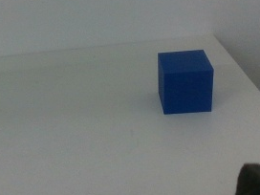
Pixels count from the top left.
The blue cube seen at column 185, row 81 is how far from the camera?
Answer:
From the lens, the blue cube seen at column 185, row 81 is about 44.3 centimetres away.
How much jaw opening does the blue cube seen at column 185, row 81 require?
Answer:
The real-world width of the blue cube seen at column 185, row 81 is close to 5.5 centimetres.
